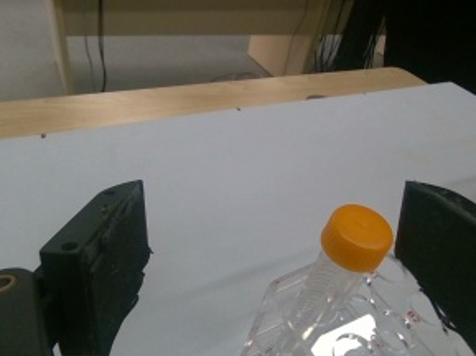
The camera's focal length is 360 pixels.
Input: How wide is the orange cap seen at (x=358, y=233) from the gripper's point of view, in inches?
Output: Looks like 0.8 in.
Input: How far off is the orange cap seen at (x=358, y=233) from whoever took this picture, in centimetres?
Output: I'd say 11.2 cm.
